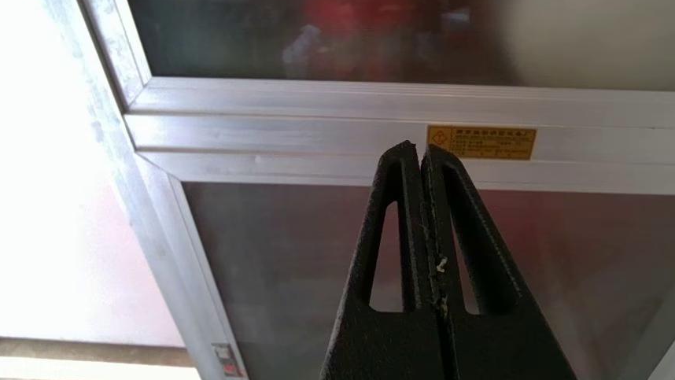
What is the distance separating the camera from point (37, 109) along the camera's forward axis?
75.2cm

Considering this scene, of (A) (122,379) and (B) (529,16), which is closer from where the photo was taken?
(B) (529,16)

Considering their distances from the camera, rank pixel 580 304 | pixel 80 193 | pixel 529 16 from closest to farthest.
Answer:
1. pixel 529 16
2. pixel 580 304
3. pixel 80 193

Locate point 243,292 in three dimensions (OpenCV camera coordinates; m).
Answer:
(-0.110, 0.119, 0.614)

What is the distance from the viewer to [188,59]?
421mm

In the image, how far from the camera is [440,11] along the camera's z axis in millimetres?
366

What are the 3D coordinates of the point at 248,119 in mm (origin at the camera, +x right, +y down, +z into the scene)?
(-77, -62, 446)

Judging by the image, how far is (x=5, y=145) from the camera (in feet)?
2.641

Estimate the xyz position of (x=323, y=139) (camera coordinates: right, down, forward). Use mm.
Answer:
(-12, -45, 447)

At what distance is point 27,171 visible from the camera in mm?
840

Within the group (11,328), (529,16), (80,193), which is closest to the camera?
(529,16)

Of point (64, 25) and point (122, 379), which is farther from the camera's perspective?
point (122, 379)

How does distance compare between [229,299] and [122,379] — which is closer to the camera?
[229,299]

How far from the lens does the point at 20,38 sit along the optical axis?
67.6cm

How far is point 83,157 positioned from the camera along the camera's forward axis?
80.5 centimetres

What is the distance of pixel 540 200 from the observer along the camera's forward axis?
0.464 m

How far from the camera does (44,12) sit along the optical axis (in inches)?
15.85

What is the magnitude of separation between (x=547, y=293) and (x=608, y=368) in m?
0.192

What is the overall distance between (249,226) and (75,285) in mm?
670

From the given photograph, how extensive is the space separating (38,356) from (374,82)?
3.743 feet

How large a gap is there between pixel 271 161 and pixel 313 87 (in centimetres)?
8.7

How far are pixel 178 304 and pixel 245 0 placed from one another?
40.5 cm

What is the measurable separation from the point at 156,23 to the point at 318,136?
6.08 inches
